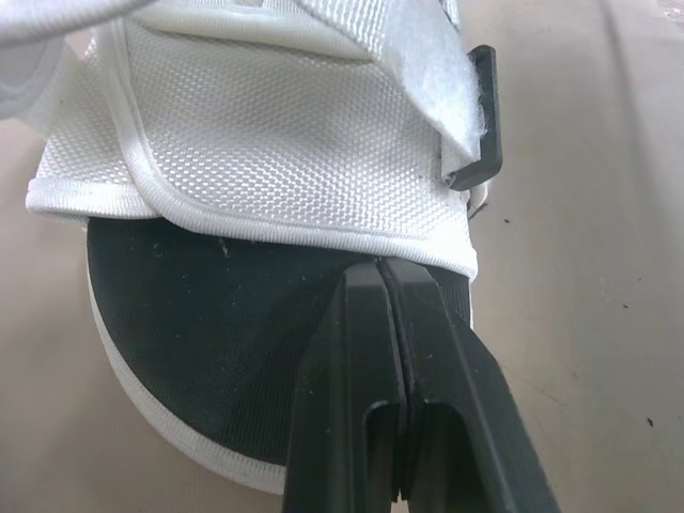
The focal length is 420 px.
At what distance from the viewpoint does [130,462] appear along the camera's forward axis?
9.4 cm

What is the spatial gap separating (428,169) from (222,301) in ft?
0.188

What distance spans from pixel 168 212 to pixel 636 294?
5.69 inches

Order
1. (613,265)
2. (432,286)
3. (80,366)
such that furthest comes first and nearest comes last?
(613,265)
(80,366)
(432,286)

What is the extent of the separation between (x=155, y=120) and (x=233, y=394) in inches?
2.48

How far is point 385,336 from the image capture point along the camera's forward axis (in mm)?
63

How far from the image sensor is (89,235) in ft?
0.324

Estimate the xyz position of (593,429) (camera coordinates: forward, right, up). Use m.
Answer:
(0.110, 0.065, -0.046)

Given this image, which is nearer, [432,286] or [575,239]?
[432,286]

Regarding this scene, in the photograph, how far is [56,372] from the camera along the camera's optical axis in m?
0.108

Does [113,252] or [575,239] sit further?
[575,239]

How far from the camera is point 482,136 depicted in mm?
95

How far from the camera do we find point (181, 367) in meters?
0.087

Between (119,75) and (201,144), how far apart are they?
0.026 metres

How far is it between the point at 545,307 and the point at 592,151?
0.287ft

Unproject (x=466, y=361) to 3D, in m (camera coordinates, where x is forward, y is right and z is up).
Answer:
(0.060, 0.017, -0.015)

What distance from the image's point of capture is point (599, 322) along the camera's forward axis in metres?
0.131

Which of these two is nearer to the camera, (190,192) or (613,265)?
(190,192)

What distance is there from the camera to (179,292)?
92 millimetres

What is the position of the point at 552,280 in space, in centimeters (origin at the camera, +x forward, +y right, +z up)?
(13.9, 6.9, -0.9)

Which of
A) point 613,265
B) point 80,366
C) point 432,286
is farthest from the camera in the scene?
point 613,265

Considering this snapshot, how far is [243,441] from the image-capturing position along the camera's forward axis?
84 millimetres

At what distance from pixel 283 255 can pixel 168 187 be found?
0.029m
